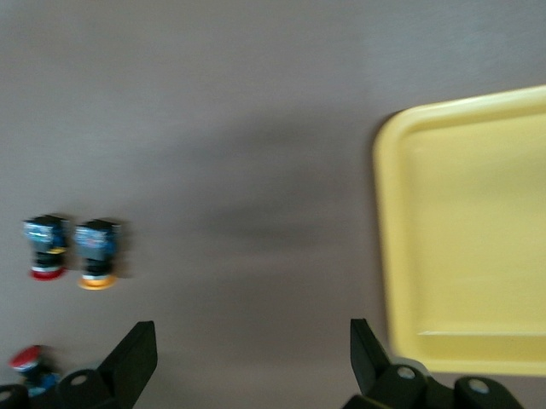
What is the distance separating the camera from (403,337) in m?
0.334

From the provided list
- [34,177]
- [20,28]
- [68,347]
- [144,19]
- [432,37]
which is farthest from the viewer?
[68,347]

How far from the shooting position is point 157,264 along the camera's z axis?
406 millimetres

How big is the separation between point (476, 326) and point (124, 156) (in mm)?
421

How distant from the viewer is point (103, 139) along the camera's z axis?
1.212ft

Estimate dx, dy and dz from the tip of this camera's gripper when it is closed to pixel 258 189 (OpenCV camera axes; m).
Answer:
(-0.007, -0.077, 0.183)

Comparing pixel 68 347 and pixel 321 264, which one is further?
pixel 68 347

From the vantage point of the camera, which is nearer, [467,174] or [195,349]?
[467,174]

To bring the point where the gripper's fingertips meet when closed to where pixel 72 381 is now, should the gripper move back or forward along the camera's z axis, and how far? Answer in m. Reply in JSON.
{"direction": "back", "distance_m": 0.062}

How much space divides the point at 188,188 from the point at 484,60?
30.1 cm

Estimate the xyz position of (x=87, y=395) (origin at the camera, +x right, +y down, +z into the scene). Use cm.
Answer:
(-5.5, 5.5, 9.5)

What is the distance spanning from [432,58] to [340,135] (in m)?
0.099

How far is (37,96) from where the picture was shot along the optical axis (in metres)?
0.371

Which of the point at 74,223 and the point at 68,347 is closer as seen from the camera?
the point at 74,223

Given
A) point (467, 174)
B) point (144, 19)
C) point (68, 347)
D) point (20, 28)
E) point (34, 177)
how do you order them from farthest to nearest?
point (68, 347)
point (34, 177)
point (20, 28)
point (144, 19)
point (467, 174)

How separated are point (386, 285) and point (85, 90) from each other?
38.6 centimetres

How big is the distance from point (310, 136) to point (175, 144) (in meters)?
0.145

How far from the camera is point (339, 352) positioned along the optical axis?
0.385 metres

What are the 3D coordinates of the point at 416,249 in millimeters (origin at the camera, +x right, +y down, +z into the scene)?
(142, 43, 329)

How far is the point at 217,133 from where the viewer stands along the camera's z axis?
33.8 cm

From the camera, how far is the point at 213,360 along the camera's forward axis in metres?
0.433

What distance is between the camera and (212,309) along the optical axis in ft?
1.338

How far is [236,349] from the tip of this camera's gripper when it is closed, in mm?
286

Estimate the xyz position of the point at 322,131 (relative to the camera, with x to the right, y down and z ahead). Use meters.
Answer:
(0.045, -0.071, 0.314)

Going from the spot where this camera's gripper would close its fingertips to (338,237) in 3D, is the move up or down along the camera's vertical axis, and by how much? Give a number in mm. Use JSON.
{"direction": "up", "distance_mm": 27}

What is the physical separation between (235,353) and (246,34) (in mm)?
367

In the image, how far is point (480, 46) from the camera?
0.872 feet
